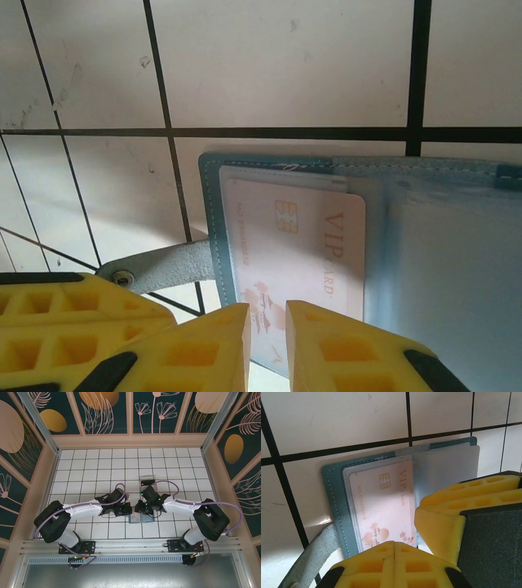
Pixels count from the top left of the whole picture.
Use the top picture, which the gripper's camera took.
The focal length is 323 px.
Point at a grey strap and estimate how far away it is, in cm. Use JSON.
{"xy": [156, 271], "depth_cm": 14.7}
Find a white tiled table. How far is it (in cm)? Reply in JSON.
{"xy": [286, 66], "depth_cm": 10.2}
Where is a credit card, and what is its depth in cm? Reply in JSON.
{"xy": [294, 237], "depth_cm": 11.2}
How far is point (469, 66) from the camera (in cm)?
7.6
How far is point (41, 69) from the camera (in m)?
0.186
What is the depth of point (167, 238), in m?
0.170
